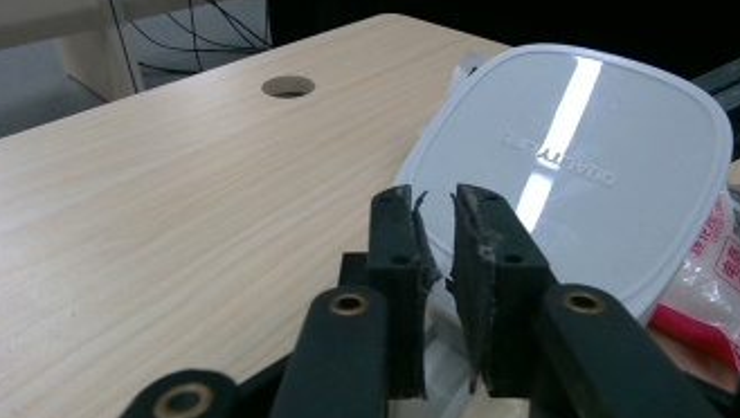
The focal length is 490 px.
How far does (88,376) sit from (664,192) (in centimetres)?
23.9

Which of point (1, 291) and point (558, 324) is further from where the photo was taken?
point (1, 291)

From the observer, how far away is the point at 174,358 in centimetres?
23.1

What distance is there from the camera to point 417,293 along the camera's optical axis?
7.7 centimetres

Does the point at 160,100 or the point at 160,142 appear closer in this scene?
the point at 160,142

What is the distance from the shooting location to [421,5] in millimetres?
1112

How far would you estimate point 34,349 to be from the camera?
0.769 feet

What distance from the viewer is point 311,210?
31.7cm

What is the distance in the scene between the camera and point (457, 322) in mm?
99

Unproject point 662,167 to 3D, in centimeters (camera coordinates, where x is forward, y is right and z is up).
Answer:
(13.3, 8.3, 1.2)

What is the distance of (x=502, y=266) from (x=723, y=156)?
0.321 ft

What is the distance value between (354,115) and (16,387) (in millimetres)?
286

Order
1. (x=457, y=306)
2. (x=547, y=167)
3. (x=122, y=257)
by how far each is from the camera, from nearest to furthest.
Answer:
(x=457, y=306), (x=547, y=167), (x=122, y=257)

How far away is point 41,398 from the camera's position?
0.708ft

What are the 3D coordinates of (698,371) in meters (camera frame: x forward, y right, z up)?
(0.225, 0.156, -0.077)

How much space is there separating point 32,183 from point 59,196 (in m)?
0.028

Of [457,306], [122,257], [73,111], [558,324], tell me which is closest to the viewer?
[558,324]

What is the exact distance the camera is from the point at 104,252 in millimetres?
283

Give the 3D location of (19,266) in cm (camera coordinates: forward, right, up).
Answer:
(27.5, -19.0, -3.1)

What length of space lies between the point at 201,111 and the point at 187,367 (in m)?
0.252

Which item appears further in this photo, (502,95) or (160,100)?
(160,100)

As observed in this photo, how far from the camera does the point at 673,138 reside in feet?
0.439

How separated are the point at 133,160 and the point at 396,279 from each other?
1.093ft
